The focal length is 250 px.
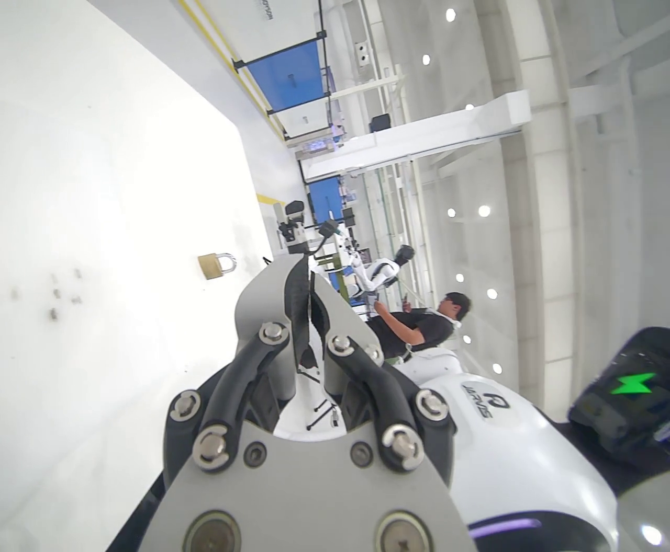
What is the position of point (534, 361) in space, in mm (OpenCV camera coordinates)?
(3361, 1273, 3692)

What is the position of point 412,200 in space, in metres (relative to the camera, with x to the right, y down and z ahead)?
(2.140, -1.751, 5.548)

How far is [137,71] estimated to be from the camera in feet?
1.190

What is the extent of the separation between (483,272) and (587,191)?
78.52 inches

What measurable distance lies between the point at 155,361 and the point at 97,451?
10.8 cm

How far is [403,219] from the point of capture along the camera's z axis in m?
5.705

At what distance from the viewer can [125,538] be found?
0.721 ft

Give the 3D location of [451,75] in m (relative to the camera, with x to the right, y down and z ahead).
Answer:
(2.232, -3.376, 3.911)

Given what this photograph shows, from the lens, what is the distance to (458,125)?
350.7 cm

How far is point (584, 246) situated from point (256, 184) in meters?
4.038

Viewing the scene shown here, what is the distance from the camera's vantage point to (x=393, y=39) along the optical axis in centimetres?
439.9

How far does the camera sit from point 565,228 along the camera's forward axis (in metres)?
2.945

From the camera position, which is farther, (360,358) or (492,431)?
(492,431)

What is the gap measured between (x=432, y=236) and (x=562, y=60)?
11.166 feet

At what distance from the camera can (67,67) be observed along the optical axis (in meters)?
0.243

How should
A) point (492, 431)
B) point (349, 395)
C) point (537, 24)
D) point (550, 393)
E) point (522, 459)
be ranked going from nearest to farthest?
1. point (349, 395)
2. point (522, 459)
3. point (492, 431)
4. point (537, 24)
5. point (550, 393)

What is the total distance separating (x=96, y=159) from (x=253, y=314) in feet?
1.059

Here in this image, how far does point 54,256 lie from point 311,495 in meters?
0.292

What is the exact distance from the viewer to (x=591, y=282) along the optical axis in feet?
9.317

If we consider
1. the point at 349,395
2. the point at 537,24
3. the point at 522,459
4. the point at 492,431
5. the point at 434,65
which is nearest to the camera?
the point at 349,395

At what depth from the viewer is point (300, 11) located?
2316 mm

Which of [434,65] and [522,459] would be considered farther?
[434,65]

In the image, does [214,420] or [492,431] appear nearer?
[214,420]
